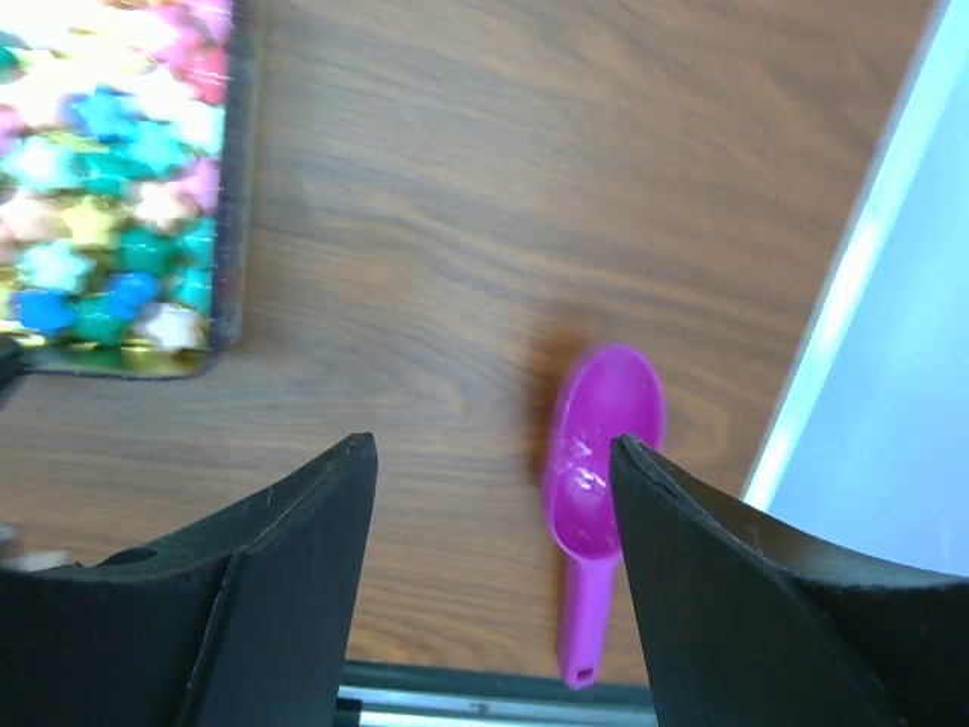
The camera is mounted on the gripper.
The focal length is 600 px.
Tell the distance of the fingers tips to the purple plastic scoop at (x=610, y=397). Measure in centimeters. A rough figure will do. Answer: Distance is 16 cm.
